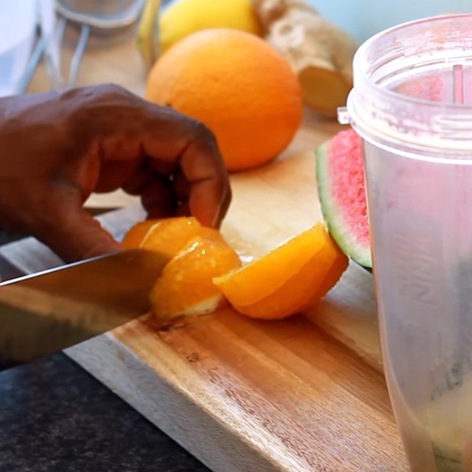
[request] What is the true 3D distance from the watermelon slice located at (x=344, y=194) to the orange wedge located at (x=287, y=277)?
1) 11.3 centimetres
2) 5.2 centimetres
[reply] 2
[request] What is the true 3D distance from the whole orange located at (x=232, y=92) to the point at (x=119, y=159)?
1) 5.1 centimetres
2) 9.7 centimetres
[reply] 2
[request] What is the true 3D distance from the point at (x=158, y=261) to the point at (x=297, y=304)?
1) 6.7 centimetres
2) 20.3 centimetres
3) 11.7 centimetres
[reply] 1
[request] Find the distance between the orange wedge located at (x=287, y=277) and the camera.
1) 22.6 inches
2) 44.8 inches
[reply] 1
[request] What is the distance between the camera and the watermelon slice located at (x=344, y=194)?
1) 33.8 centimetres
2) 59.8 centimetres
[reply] 2
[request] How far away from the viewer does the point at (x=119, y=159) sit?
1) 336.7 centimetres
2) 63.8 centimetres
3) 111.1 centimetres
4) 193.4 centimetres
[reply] 2
